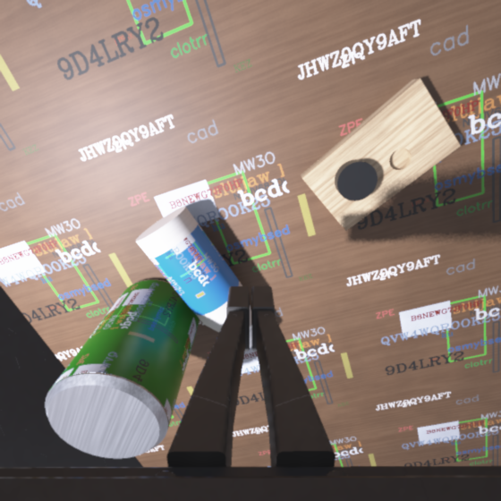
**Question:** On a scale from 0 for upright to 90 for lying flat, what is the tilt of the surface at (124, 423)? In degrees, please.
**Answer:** 90 deg

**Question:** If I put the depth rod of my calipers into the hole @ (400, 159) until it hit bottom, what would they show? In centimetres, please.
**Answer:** 0.5 centimetres

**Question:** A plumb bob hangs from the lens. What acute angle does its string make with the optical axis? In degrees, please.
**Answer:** 25 deg

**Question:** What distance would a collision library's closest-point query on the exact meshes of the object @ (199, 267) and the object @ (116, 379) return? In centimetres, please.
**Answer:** 0.7 centimetres

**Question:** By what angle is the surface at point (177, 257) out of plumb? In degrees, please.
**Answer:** 77 deg

